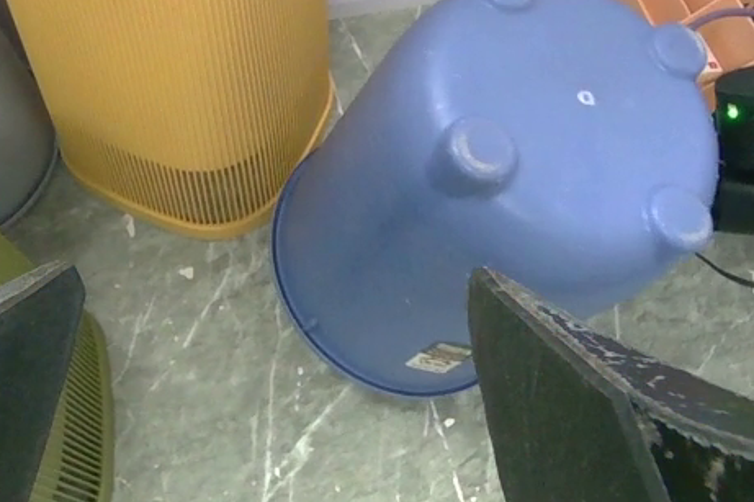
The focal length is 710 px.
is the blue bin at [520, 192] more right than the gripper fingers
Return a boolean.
True
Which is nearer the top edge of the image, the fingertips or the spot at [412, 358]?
The fingertips.
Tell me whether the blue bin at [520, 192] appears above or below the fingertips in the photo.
Above.
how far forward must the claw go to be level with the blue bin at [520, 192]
115 millimetres.
